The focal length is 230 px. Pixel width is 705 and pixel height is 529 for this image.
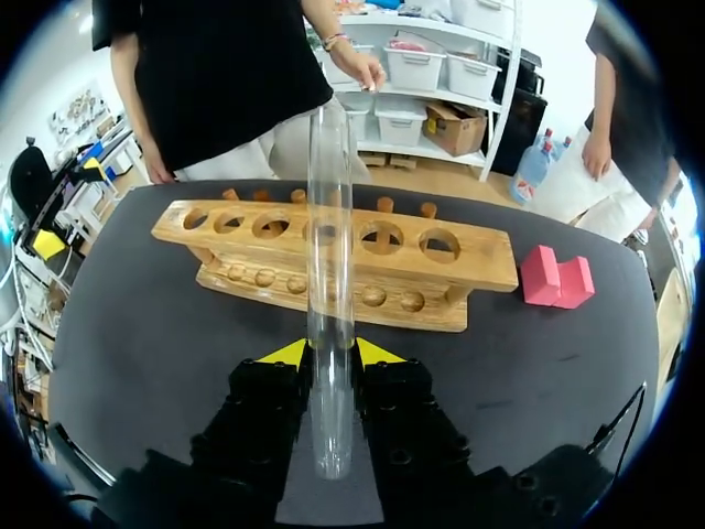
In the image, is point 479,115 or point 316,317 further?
point 479,115

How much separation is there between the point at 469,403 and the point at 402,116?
4.538 ft

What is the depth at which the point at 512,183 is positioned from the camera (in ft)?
4.01

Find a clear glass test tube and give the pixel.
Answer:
[328,265]

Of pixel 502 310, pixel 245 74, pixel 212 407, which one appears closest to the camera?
pixel 212 407

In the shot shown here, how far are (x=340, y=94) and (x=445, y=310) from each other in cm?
161.8

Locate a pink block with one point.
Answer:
[556,278]

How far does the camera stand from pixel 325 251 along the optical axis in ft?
0.33

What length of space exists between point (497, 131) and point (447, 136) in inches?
13.01

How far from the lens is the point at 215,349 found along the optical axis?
167mm

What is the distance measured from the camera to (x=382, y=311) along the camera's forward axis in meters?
0.16

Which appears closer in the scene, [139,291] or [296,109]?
[139,291]

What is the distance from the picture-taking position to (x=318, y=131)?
10.5 centimetres

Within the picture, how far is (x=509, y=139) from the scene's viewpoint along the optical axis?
1.11 metres

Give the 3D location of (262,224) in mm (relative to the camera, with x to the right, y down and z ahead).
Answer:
(-44, -19, 128)

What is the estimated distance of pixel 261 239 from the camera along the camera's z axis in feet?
0.39

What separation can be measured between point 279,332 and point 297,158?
350 mm

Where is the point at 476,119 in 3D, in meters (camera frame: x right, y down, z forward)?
(0.817, -0.818, 1.028)

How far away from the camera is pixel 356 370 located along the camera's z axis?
8.9 centimetres
